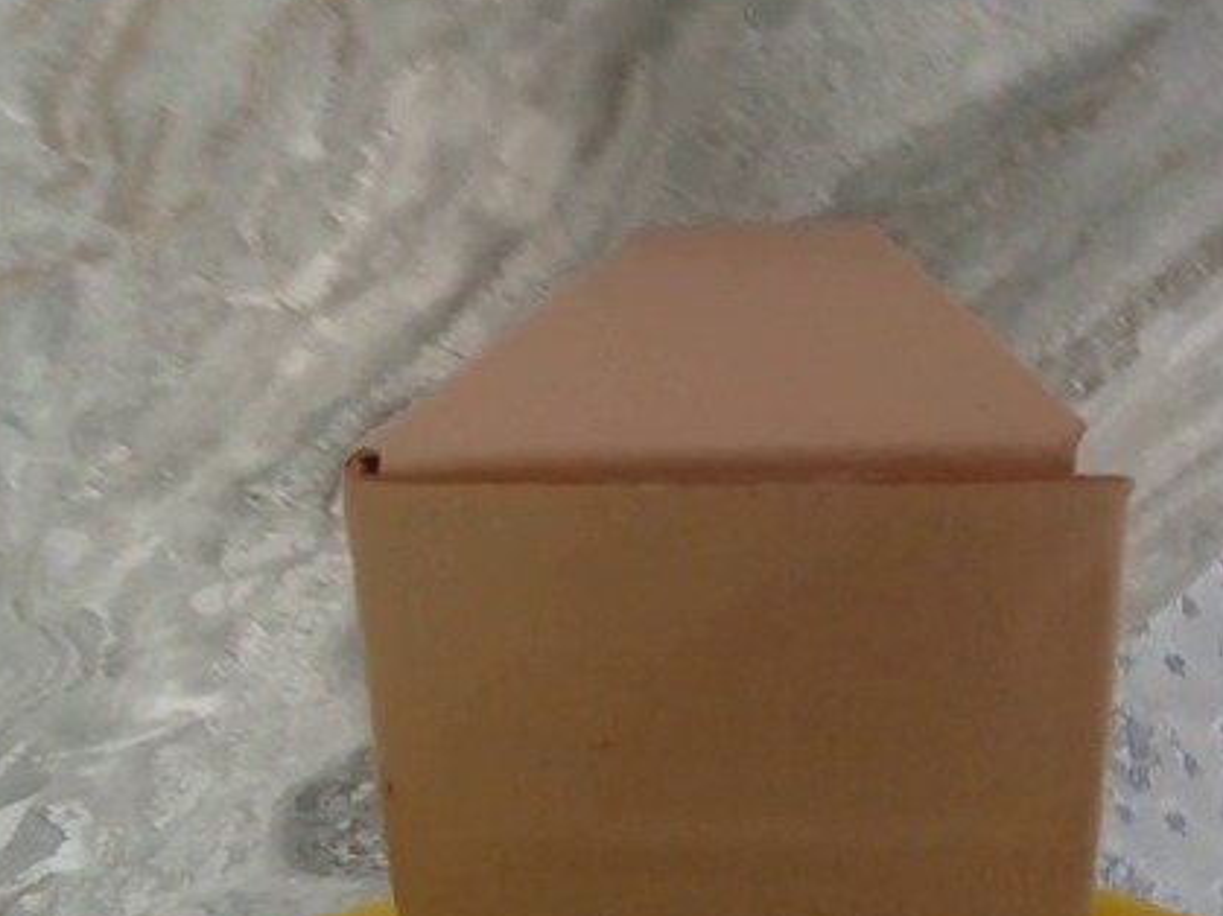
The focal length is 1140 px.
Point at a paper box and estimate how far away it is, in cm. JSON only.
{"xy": [737, 564], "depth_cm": 6.0}
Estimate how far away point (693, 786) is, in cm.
6.4
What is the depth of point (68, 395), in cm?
19.4
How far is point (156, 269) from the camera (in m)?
0.18
